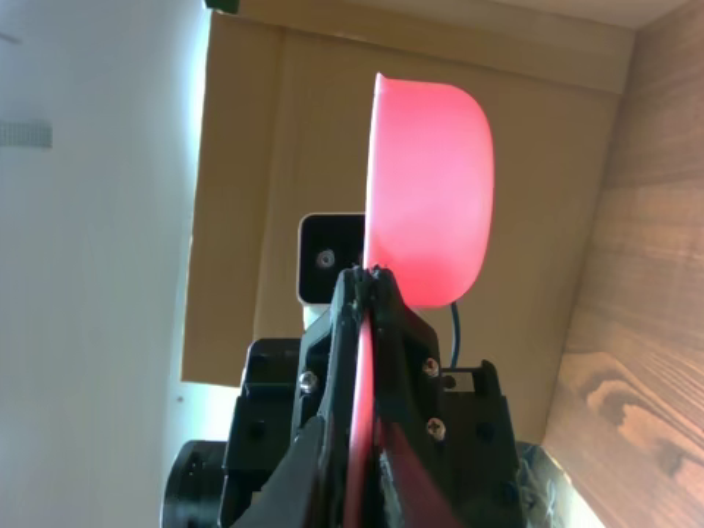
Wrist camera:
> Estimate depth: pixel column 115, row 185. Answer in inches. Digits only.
96.7
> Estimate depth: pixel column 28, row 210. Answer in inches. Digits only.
98.2
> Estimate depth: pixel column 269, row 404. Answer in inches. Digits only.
7.0
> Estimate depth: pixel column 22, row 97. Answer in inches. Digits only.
93.6
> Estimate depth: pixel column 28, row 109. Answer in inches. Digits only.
94.1
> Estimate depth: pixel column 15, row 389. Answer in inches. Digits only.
106.1
